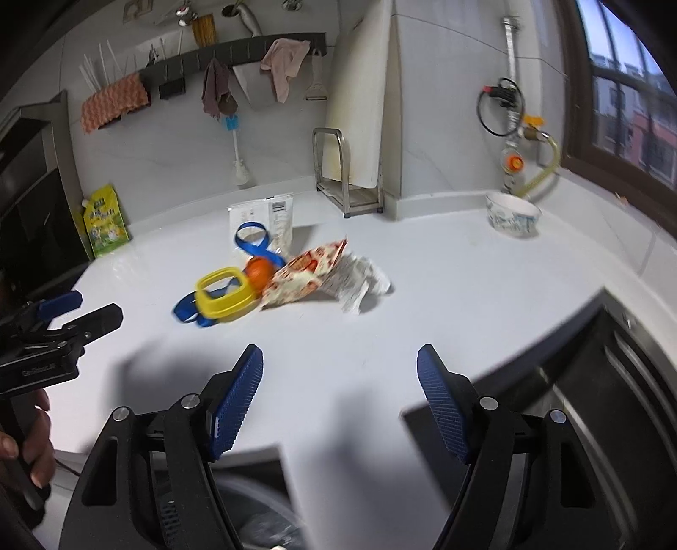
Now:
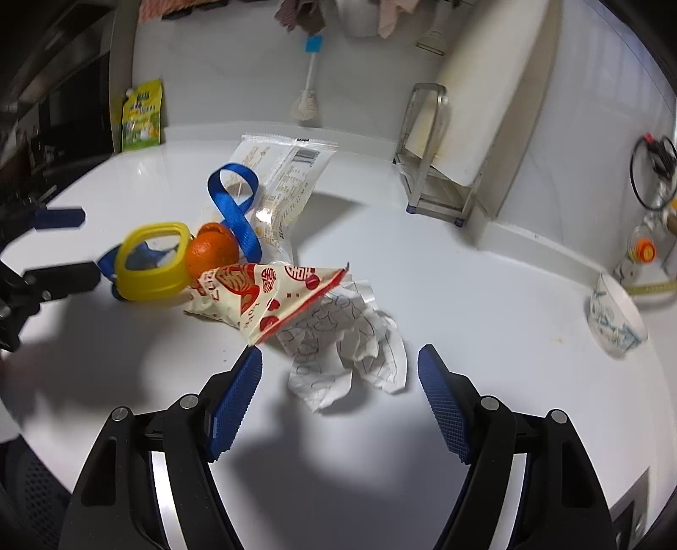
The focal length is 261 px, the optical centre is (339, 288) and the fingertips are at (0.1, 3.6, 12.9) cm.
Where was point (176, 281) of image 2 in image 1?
[248, 295]
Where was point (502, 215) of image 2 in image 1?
[404, 193]
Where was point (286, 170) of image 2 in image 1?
[274, 218]
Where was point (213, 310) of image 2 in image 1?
[282, 296]
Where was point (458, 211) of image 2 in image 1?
[376, 203]
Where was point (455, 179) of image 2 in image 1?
[366, 185]
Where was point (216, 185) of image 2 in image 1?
[239, 239]
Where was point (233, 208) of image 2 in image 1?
[256, 248]
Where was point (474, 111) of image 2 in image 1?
[362, 141]
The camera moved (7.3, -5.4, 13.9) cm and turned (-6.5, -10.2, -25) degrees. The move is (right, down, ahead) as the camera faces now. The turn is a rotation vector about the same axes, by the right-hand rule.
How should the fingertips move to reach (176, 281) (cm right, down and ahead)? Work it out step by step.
Match in image 1: (248, 295)
Lens distortion: too large to triangulate
Depth ≈ 15.3 cm
Right of the camera ≈ -11.2 cm
Down from the camera ≈ -0.5 cm
From the fingertips = (right, down, depth) - fingertips = (-11.2, -0.5, 15.3) - (0.1, 3.6, 12.9) = (-11.3, -4.1, 2.4) cm
Is that point where the fingertips would close? no
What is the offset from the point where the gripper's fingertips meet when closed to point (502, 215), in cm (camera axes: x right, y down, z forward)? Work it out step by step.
Match in image 1: (404, 193)
Lens distortion: too large to triangulate
Depth ≈ 25.7 cm
Right of the camera ≈ 19.4 cm
Down from the camera ≈ -8.7 cm
From the fingertips = (right, down, depth) - fingertips = (19.4, -8.7, 25.7) - (0.1, 3.6, 12.9) = (19.3, -12.3, 12.8) cm
Is that point where the fingertips would close? no
